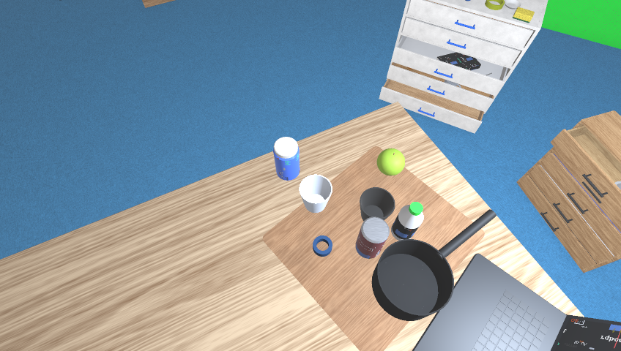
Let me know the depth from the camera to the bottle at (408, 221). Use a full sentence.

The range from the camera to the bottle at (408, 221) is 80.9 cm.

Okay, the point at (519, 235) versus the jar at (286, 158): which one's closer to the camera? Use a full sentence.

Between the point at (519, 235) and the jar at (286, 158), the one more in the foreground is the jar at (286, 158).

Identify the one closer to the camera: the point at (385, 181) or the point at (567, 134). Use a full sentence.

Out of the point at (385, 181) and the point at (567, 134), closest to the camera is the point at (385, 181).

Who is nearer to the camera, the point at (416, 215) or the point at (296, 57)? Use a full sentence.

Between the point at (296, 57) and the point at (416, 215), the nearer to the camera turns out to be the point at (416, 215).

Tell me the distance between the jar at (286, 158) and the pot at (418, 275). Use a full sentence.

The pot at (418, 275) lies at a distance from the jar at (286, 158) of about 44.9 cm.

